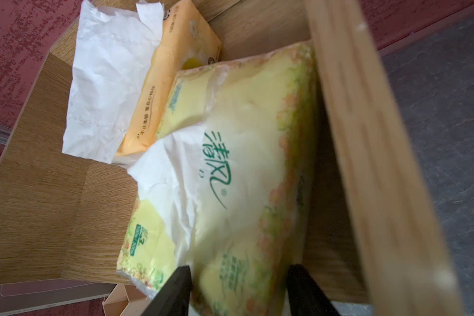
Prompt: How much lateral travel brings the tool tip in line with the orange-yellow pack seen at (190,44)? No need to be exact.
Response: Seen from the wrist camera, the orange-yellow pack seen at (190,44) is offset from the fingertips by 4 cm left.

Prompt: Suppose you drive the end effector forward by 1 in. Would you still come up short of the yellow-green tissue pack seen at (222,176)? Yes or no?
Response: No

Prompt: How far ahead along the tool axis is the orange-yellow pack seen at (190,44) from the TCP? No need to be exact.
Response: The remaining forward travel before the fingers are even with the orange-yellow pack seen at (190,44) is 12 cm.

